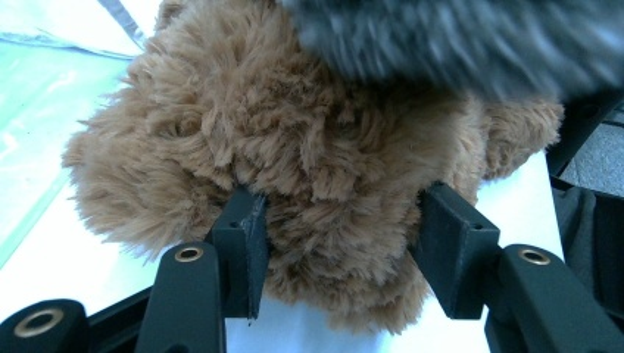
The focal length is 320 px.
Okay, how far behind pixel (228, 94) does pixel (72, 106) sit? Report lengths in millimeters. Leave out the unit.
136

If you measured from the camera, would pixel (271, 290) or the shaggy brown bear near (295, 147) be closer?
shaggy brown bear near (295, 147)

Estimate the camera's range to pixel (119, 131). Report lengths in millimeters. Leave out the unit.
98

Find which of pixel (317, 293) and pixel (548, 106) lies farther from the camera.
pixel (548, 106)

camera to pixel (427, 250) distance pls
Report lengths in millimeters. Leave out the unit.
88

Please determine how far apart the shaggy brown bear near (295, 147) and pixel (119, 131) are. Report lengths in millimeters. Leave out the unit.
56

